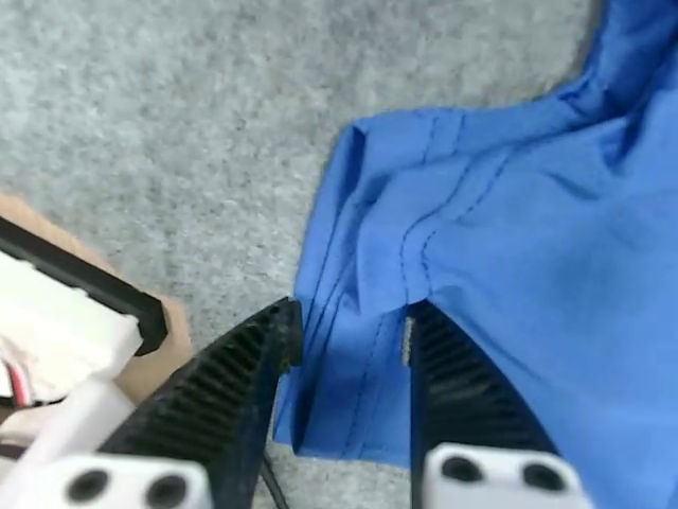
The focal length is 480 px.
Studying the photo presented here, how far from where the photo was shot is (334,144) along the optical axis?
0.107 metres

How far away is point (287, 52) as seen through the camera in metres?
0.099

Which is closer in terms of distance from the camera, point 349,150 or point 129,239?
point 349,150

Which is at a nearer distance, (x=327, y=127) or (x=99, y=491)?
(x=99, y=491)

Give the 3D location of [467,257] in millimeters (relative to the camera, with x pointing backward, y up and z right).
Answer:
(-109, -2, 31)

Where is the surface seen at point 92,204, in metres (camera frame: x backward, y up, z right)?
(-0.124, 0.011, -0.061)

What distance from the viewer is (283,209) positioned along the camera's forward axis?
11.7 cm

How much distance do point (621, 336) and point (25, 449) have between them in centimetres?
14.8

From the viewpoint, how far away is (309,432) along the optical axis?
0.141 metres

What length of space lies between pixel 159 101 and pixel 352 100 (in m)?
0.043

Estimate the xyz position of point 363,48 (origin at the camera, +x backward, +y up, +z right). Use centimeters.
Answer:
(-9.6, 4.0, 0.6)

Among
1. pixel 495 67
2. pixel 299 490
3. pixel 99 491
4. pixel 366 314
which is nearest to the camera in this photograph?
pixel 99 491

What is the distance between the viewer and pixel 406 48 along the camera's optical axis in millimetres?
95

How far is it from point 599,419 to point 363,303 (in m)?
0.068

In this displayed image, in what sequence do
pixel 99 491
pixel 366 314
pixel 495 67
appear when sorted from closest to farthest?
1. pixel 99 491
2. pixel 495 67
3. pixel 366 314

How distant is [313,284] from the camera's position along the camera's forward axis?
122 mm

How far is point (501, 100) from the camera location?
98 millimetres

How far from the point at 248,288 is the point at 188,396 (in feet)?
0.136

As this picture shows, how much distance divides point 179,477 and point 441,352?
57mm

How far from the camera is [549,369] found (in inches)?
4.73

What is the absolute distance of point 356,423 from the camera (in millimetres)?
138

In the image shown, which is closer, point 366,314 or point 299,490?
point 366,314

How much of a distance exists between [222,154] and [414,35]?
0.049 meters
